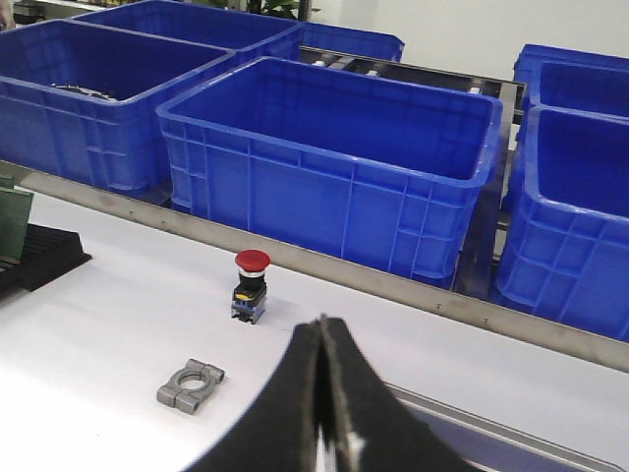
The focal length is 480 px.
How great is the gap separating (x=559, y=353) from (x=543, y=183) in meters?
0.292

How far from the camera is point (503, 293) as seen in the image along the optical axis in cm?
54.9

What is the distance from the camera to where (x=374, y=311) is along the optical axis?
57.3 cm

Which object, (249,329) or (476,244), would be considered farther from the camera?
(476,244)

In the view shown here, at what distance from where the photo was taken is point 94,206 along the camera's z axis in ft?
2.364

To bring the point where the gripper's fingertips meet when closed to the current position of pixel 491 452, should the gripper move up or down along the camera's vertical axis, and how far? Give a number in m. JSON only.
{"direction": "down", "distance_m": 0.161}

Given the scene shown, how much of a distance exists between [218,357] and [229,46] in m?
0.906

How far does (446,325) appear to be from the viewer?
1.845ft

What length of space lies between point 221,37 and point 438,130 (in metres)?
0.672

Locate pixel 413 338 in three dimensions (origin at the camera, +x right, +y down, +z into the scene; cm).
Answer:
(10.5, 12.6, 53.6)

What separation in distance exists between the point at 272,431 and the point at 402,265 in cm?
52.2

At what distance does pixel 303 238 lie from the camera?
61.9cm

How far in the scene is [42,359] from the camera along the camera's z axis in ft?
1.484

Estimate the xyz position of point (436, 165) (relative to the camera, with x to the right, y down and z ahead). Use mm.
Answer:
(193, -98, 784)

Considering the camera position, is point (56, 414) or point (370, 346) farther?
point (370, 346)

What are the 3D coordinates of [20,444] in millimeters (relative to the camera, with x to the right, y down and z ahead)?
(-230, 169, 373)

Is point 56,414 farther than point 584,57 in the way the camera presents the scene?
No

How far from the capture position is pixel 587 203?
73.1 cm

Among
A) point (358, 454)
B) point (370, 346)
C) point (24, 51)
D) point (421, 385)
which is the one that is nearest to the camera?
point (358, 454)

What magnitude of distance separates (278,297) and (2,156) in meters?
0.535

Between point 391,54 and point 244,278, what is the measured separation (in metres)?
1.562

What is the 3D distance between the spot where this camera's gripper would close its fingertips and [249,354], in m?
0.390

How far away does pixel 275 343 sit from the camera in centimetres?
50.6

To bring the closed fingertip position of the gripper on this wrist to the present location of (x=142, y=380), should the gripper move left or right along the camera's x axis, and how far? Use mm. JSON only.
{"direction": "left", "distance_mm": 161}

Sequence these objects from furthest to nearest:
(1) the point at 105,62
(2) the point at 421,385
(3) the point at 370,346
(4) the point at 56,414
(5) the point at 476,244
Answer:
(1) the point at 105,62, (5) the point at 476,244, (3) the point at 370,346, (2) the point at 421,385, (4) the point at 56,414

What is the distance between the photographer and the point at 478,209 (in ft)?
2.313

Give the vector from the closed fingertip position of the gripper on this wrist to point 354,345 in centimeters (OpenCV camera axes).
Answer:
(0.7, -0.8, -2.1)
